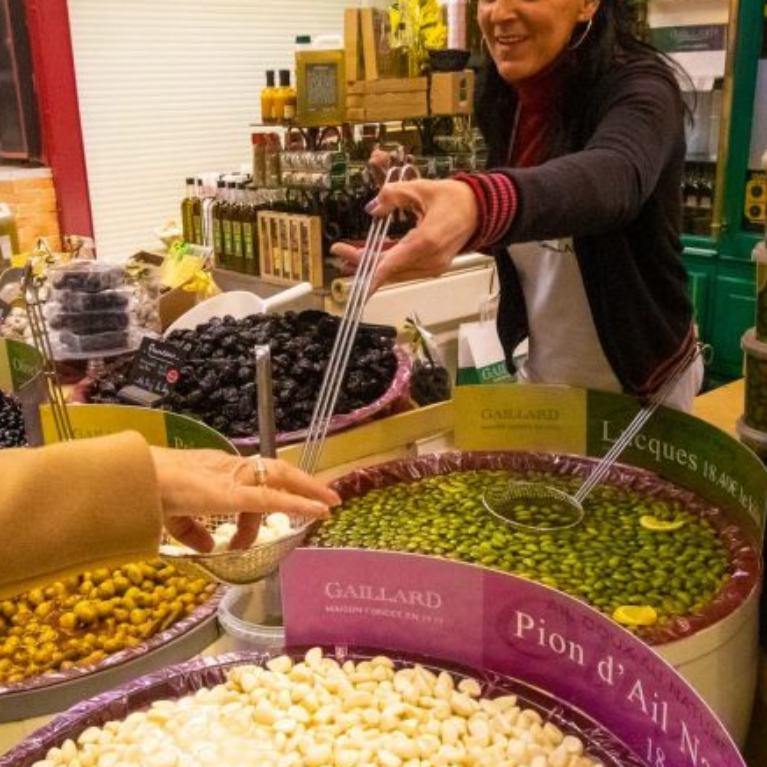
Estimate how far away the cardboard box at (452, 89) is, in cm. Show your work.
Edges: (453, 71), (453, 116)
Actual size parallel to the image plane ≈ 16.6 cm
Size in the image = 116 - 71 = 45 px
Focal length ≈ 960 px
Depth = focal length * actual size / size in the image = 960 * 16.6 / 45 = 354.1 cm
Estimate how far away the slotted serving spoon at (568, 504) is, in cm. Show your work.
Edges: (485, 510), (702, 357)
Actual size parallel to the image plane ≈ 41.3 cm
Size in the image = sqrt((702 - 485)^2 + (510 - 357)^2) = 266 px
Depth = focal length * actual size / size in the image = 960 * 41.3 / 266 = 149.1 cm
